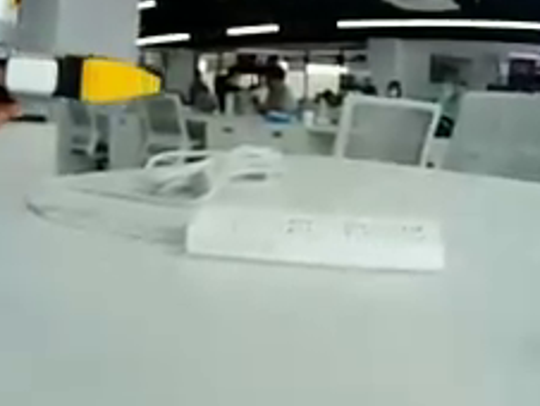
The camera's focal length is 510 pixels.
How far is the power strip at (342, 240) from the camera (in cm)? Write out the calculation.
Real size ≈ 20.7 cm
Edges: (187, 231), (442, 247)
Size in the image = √((442 - 187)² + (247 - 231)²) = 256 px
Distance = focal length × real size / size in the image = 510 × 20.7 / 256 = 41.2 cm
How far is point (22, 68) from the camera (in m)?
0.30
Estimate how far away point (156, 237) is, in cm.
45.1
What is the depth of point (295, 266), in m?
0.39
